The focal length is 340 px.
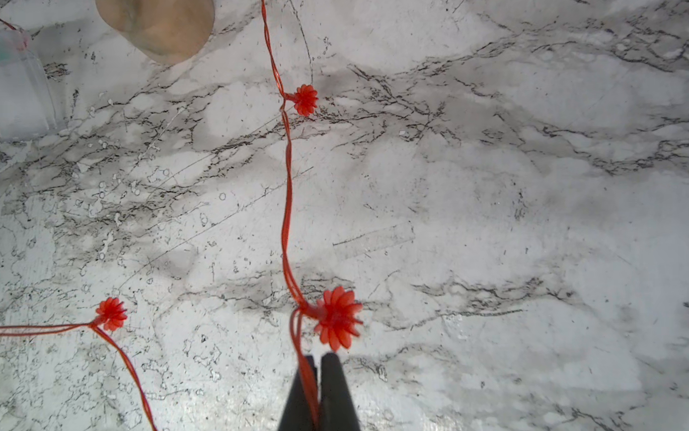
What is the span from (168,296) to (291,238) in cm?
10.6

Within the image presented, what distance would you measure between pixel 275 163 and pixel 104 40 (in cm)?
19.9

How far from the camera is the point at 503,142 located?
0.248 meters

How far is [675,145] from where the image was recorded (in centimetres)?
24.1

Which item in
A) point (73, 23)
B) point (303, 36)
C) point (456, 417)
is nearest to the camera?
point (456, 417)

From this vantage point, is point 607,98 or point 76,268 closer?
point 607,98

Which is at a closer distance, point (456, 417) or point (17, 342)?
point (456, 417)

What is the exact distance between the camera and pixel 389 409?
0.240 metres

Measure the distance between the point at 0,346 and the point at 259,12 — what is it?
33.7cm

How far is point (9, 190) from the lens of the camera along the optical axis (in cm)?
27.7

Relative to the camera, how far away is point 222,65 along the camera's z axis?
0.880 feet

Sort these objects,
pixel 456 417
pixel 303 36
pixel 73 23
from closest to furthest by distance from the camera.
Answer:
pixel 456 417
pixel 303 36
pixel 73 23

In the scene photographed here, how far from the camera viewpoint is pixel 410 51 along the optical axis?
0.257m

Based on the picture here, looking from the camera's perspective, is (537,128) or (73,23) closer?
(537,128)

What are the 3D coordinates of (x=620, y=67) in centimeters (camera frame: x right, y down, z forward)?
(19.4, -9.8, 24.6)

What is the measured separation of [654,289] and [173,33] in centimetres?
36.7

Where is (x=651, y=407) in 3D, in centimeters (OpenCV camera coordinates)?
(18.5, 10.7, 23.1)

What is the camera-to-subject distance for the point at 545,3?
0.826 ft

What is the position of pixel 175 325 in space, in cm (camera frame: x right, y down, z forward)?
(-13.0, 7.8, 25.7)

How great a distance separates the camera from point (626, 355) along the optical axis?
9.21 inches

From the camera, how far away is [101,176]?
0.271 m

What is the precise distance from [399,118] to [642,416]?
23.0cm

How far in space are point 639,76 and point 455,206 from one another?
0.499ft
